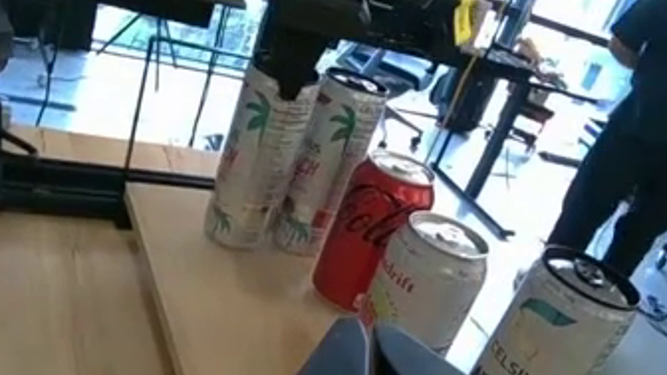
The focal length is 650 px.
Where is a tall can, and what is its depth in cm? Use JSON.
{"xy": [352, 94], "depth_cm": 49.9}
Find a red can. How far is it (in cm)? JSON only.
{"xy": [392, 183], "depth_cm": 46.3}
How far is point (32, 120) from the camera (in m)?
2.588
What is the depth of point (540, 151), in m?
4.211
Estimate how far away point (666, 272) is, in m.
3.392
